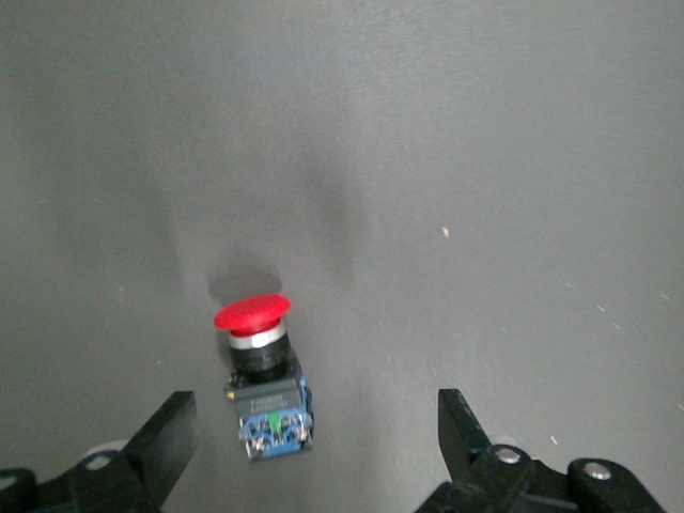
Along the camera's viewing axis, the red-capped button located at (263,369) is 8.1 in out.
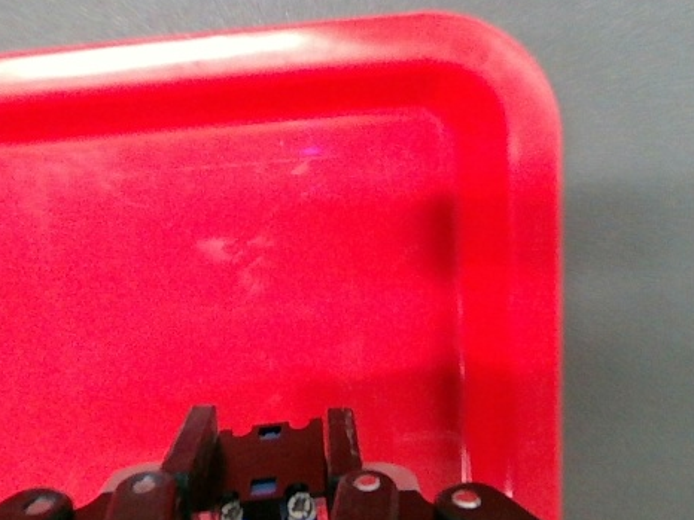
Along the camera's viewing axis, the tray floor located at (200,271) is 7.8 in out.
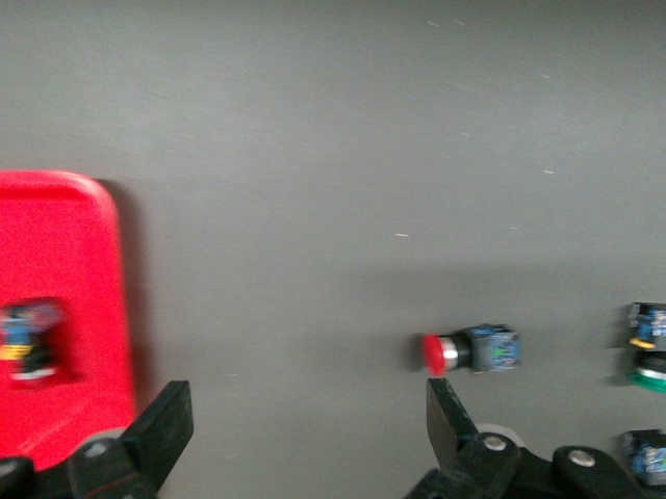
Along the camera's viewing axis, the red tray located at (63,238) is 14.2 in out.
